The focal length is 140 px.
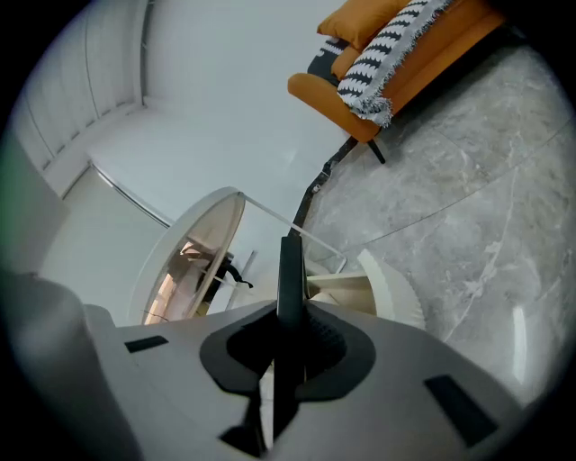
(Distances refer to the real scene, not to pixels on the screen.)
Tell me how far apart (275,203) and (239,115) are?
0.95m

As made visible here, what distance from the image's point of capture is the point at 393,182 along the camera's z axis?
44.0 cm

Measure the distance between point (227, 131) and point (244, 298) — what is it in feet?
5.16

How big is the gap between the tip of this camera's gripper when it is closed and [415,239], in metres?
0.37

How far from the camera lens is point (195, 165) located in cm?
95.9

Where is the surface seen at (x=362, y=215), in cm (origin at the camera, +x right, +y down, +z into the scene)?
(30.0, -7.1, 53.8)

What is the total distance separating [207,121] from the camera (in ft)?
3.56

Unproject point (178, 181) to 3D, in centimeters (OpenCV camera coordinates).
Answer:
(-88.4, -40.0, 85.3)

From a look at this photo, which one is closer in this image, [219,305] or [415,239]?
[415,239]

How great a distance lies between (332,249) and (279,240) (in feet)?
2.19

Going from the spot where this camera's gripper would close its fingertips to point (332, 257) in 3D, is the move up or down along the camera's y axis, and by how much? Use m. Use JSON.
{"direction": "down", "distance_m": 0.058}

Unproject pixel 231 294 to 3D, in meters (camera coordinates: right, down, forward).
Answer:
(-0.381, 0.399, 0.786)

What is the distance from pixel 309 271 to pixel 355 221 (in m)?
0.33

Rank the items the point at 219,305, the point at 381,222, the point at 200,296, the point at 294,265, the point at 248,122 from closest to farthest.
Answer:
the point at 294,265 < the point at 381,222 < the point at 200,296 < the point at 219,305 < the point at 248,122

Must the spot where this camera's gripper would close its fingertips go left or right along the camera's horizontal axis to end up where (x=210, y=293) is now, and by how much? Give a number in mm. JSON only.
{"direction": "left", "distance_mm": 502}

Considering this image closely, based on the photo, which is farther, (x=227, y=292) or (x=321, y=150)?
(x=321, y=150)

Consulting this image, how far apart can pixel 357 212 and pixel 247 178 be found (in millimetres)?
979

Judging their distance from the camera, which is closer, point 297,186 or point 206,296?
point 206,296

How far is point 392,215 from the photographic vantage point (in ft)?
1.26

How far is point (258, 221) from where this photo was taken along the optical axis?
106.1cm

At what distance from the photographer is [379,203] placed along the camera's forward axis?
1.539ft

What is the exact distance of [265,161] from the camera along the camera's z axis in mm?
1313

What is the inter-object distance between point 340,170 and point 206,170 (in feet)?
3.73

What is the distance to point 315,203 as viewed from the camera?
123.8 centimetres

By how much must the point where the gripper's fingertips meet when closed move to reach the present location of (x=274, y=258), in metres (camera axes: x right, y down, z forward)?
(-0.125, 0.148, 0.911)

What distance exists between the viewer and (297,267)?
0.10 meters

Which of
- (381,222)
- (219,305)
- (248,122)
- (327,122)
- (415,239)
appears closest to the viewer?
(415,239)
